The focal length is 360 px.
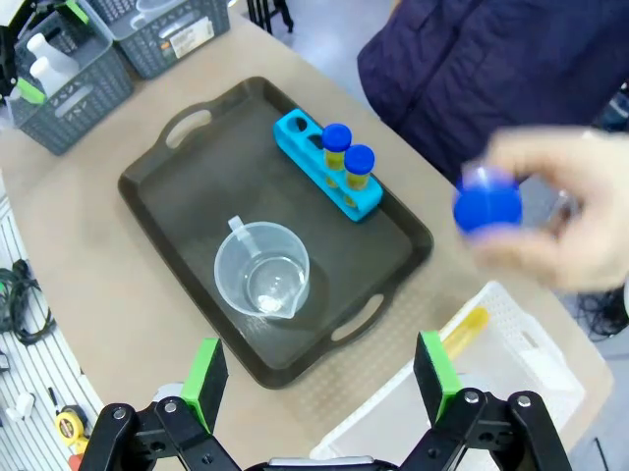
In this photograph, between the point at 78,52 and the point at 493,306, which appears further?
the point at 78,52

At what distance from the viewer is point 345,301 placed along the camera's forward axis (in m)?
0.449

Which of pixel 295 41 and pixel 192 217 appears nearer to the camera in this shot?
pixel 192 217

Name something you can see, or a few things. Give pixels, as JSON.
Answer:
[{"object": "clear beaker", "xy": [260, 270]}]

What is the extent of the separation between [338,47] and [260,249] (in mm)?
1724

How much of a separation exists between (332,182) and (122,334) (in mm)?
361

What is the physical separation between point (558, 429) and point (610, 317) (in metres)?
1.414

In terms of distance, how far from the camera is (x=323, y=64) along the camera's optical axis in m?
1.715

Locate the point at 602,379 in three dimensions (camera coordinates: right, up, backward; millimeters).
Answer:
(445, -213, -393)

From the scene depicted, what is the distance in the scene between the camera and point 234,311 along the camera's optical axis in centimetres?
44.8

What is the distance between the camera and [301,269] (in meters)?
0.454

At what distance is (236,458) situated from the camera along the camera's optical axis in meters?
0.395

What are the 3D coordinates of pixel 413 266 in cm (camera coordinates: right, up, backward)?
(12.4, -3.1, -44.3)

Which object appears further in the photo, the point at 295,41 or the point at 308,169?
the point at 295,41

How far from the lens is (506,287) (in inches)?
17.68

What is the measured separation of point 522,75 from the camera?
0.374 m

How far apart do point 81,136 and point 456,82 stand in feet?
2.111

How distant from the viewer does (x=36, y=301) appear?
589mm
